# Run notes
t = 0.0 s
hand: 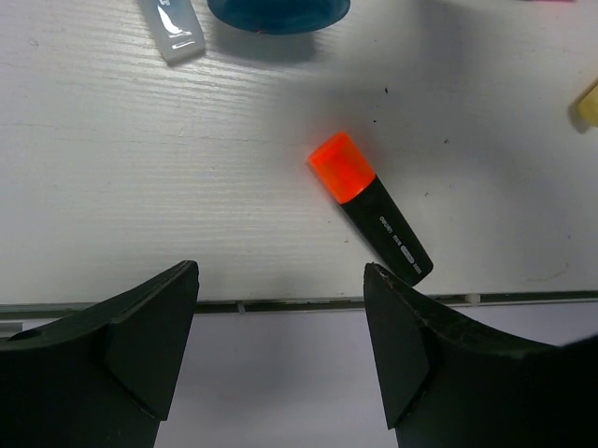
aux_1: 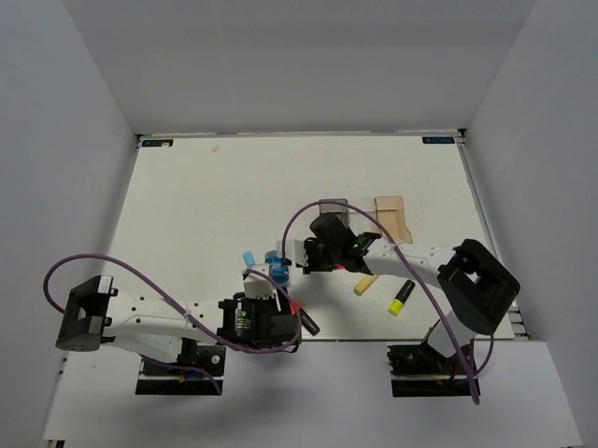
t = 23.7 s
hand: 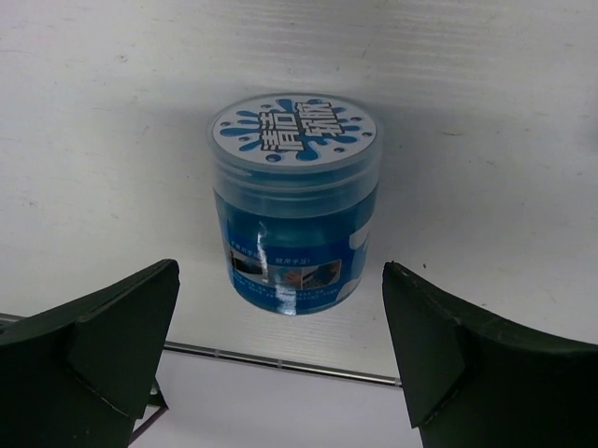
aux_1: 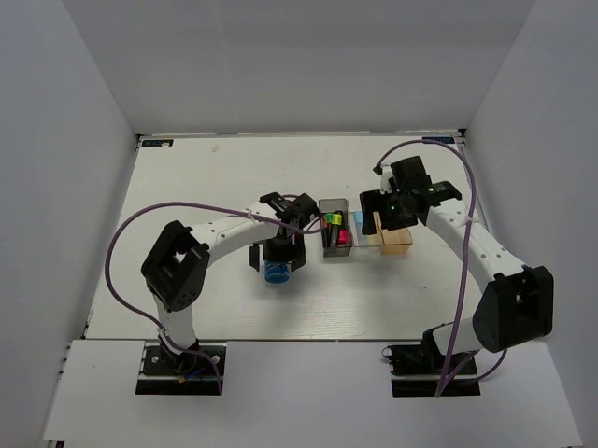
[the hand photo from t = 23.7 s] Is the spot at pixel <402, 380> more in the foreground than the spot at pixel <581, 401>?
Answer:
Nope
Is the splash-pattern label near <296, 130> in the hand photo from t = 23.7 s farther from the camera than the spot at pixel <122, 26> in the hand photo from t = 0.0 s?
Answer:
Nope
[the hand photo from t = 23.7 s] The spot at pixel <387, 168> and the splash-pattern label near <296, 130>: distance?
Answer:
6.3 cm
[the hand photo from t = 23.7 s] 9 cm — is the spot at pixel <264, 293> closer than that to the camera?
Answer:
Nope
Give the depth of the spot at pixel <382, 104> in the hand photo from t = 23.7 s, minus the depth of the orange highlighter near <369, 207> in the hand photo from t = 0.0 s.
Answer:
-5.6 cm
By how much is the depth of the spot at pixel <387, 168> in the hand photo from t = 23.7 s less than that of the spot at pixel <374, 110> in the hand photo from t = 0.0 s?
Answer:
4.2 cm
